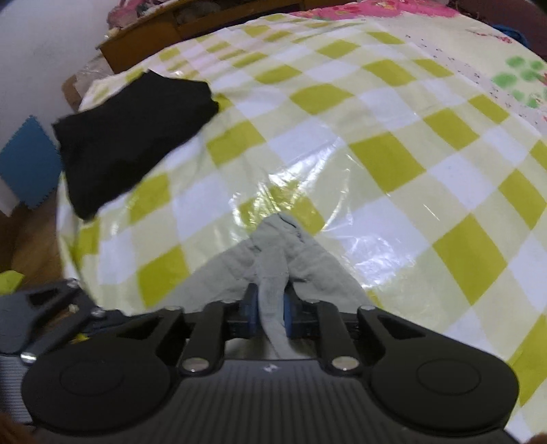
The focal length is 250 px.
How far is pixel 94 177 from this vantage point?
0.874 feet

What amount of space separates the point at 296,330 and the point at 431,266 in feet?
0.387

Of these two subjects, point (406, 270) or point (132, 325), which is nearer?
point (132, 325)

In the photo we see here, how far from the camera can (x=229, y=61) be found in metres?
0.404

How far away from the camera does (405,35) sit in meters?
0.325

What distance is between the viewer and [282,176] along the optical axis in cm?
20.7

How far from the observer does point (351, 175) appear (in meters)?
0.194

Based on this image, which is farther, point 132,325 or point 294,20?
point 294,20

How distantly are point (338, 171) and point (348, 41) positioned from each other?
29.3 cm

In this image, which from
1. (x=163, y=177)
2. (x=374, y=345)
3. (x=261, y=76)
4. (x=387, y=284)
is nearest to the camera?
(x=374, y=345)

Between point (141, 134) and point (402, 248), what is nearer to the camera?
point (402, 248)

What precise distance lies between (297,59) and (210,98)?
0.149 meters

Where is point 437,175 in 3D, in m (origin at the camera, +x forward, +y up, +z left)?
(0.183, 0.048, -0.148)

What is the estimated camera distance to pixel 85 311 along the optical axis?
0.426 feet

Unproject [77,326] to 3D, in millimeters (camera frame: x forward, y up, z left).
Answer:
(119, -62, 122)

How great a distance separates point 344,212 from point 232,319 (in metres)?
0.124

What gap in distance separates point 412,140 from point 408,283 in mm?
142

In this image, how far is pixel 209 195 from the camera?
0.220m

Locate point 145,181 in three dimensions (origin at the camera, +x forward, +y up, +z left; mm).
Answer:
(274, 58, 148)

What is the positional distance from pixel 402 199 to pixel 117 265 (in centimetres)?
26.4

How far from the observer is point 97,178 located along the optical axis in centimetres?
26.7

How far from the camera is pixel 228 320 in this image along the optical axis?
0.088 m

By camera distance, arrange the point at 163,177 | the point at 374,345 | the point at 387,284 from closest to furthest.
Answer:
the point at 374,345, the point at 387,284, the point at 163,177
